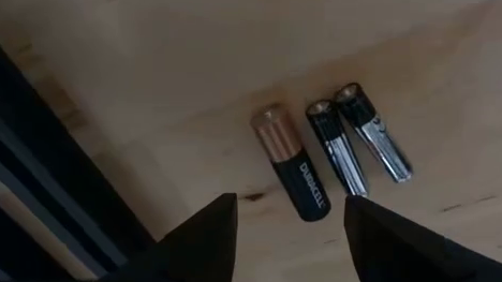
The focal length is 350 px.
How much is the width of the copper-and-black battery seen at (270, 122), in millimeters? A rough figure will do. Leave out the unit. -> 14
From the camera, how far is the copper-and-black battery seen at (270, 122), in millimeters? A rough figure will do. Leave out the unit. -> 124
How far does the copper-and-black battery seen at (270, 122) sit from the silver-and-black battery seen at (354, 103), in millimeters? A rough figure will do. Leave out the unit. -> 30
